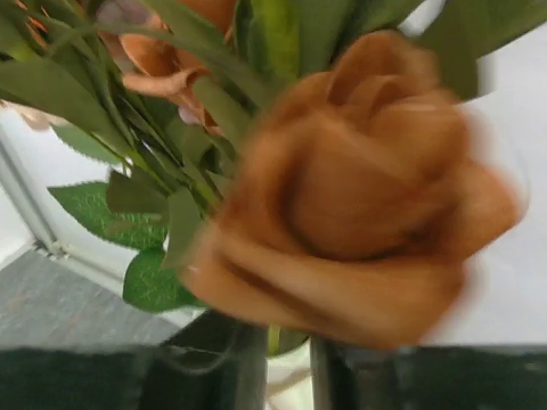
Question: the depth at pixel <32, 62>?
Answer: About 5.0 in

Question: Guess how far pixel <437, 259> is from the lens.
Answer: About 3.1 in

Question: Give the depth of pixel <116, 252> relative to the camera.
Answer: About 23.1 in

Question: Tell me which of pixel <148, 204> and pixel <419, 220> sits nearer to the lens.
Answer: Pixel <419, 220>

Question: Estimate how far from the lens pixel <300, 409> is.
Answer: About 8.3 in

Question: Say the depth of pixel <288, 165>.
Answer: About 3.4 in

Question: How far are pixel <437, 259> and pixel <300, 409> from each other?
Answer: About 6.2 in

